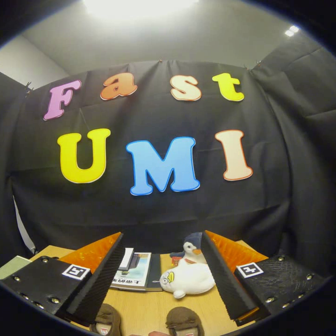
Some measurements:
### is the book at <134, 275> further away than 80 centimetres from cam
No

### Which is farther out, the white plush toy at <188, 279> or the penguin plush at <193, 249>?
The penguin plush

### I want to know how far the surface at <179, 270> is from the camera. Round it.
Approximately 38 centimetres

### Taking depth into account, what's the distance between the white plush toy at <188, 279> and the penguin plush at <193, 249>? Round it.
Approximately 12 centimetres

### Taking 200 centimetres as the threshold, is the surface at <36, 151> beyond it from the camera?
No

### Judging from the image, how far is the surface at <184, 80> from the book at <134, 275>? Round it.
Approximately 119 centimetres

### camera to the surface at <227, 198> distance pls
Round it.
Approximately 73 centimetres

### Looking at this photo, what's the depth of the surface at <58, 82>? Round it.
Approximately 81 centimetres

